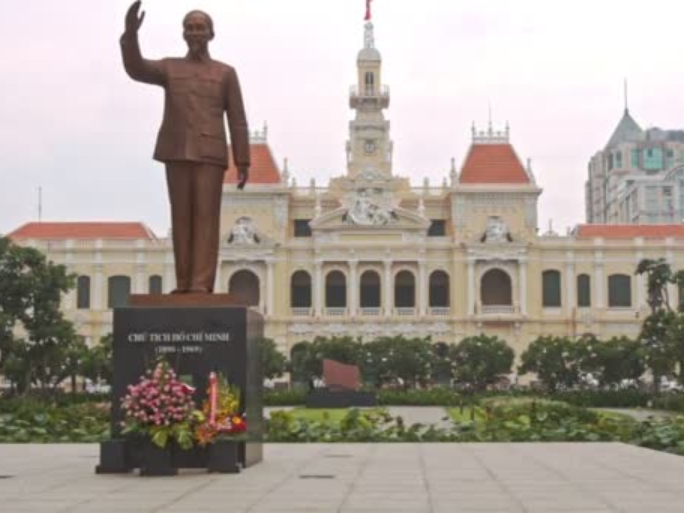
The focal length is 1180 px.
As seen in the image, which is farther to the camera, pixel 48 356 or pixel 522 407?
pixel 48 356

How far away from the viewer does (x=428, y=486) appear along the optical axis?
11.3 meters

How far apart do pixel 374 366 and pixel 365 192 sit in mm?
18742

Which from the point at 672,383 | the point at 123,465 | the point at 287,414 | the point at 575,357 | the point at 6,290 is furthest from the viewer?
the point at 672,383

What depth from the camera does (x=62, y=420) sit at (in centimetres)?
2150

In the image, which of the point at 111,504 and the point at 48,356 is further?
the point at 48,356

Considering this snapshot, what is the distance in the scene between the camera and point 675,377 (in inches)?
1813

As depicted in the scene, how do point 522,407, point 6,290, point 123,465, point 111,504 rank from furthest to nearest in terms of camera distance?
point 6,290
point 522,407
point 123,465
point 111,504

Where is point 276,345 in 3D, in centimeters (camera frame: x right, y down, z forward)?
(-389, 532, 7028)

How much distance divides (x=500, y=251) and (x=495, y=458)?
57.3 meters

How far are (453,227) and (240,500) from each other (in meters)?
64.7

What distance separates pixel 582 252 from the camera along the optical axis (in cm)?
7352

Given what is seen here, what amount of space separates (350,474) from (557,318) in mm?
61286

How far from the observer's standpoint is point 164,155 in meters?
13.6

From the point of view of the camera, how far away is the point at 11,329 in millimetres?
42658

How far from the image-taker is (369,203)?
239 feet

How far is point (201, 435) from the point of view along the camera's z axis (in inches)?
490

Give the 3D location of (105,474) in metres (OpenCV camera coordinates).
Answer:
(-2.50, 2.31, 12.52)

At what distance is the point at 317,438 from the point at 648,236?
192 ft

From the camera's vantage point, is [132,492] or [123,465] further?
[123,465]

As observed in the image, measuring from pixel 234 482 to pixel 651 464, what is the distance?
5.31 meters

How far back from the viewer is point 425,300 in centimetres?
7160

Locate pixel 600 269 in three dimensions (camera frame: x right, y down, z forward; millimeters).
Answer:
(16165, 797, 73248)
